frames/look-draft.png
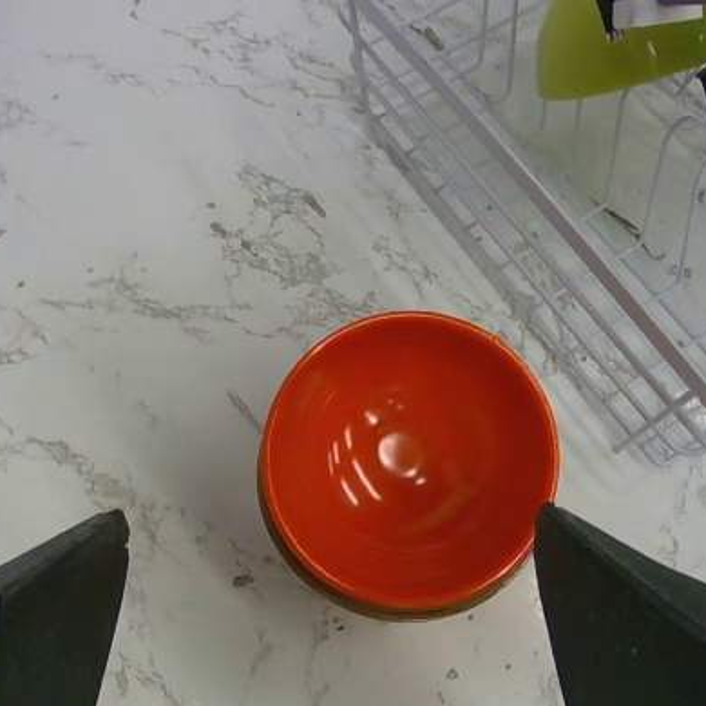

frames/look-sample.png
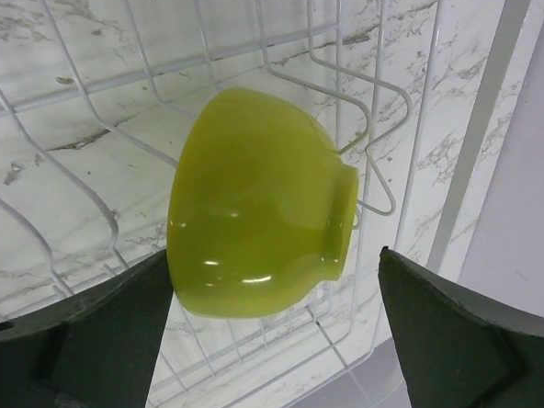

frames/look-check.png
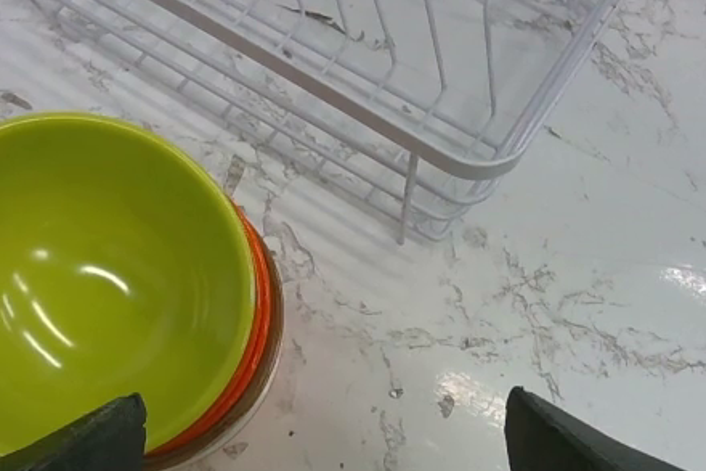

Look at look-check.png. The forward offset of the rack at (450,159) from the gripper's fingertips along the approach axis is 0.10m.
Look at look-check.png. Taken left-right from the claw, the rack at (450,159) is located 0.04m right.
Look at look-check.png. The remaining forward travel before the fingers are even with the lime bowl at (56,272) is 0.08m.
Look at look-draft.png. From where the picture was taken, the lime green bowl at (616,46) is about 0.33m away.
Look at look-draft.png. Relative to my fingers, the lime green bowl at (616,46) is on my right.
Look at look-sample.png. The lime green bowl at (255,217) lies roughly 0.03m from the fingertips.
